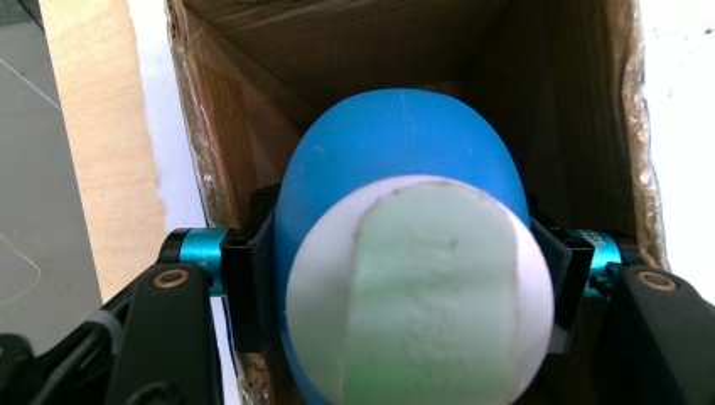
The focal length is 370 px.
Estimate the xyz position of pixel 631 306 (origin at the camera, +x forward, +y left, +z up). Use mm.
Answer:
(65, -49, -18)

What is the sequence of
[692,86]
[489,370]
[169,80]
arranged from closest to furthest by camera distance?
[489,370]
[692,86]
[169,80]

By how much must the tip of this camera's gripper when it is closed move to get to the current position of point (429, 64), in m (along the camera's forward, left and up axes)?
(0.071, -0.026, 0.077)

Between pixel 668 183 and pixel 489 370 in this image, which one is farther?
pixel 668 183

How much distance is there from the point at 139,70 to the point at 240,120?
0.235 metres

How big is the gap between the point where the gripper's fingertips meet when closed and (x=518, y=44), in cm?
7.9

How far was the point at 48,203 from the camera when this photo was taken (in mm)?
1122

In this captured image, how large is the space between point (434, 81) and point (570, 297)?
169mm

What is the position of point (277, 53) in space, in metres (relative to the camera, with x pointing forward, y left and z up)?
(0.128, 0.028, 0.053)

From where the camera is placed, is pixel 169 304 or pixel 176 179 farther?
pixel 176 179

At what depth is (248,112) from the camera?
0.380 ft

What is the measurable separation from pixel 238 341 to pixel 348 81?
138 mm

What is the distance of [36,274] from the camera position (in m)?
1.133

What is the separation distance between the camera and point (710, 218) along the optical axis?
223mm

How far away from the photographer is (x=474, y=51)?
175 mm

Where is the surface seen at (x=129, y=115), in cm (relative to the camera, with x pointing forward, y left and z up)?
(28.8, 18.1, 6.9)

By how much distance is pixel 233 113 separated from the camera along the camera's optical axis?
10.4cm

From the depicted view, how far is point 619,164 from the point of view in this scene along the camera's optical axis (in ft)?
0.273

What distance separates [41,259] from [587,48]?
1488mm

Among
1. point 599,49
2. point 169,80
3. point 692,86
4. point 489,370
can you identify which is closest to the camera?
point 489,370

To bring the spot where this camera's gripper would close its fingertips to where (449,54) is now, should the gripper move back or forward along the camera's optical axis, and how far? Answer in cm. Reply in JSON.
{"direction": "forward", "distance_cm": 6.0}

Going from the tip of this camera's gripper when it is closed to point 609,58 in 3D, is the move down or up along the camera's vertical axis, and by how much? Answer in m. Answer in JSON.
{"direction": "up", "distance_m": 0.039}

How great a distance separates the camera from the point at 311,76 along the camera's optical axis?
0.533 feet

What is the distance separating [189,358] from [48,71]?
1447 millimetres

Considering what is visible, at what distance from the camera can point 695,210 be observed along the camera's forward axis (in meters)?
0.223

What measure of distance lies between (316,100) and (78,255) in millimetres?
1256
